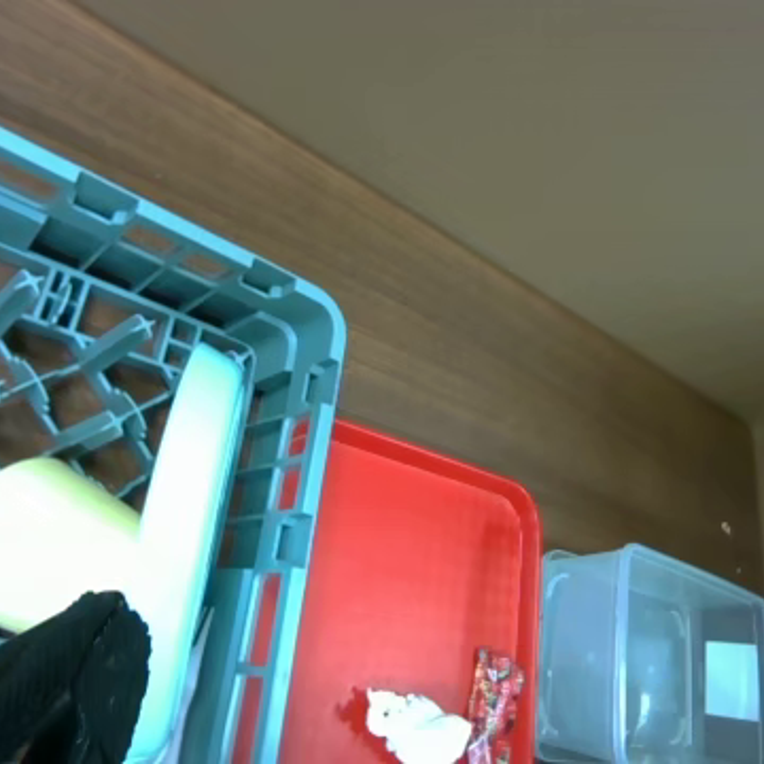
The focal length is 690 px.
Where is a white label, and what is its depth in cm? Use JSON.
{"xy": [724, 680], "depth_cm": 77.0}
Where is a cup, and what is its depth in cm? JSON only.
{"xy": [32, 550], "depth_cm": 29.4}
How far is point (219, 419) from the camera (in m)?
0.26
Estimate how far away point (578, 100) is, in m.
0.49
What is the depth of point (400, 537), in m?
0.54
